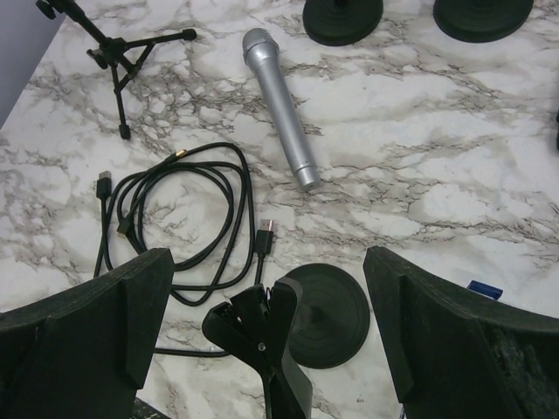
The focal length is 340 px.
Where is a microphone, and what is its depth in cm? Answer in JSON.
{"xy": [260, 48], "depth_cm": 44.2}
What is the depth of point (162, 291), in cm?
13.6
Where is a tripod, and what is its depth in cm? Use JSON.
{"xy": [107, 56], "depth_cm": 47.7}
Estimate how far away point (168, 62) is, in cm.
53.4
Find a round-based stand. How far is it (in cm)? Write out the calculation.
Position in the image: (330, 327)
Endpoints: (326, 265), (331, 367)
Span in pixels = √((331 - 326)² + (367 - 265)²) = 102 px
Actual span ≈ 10.4 cm
Depth = focal length × actual span / span in pixels = 340 × 10.4 / 102 = 34.7 cm
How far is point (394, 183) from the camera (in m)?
0.394
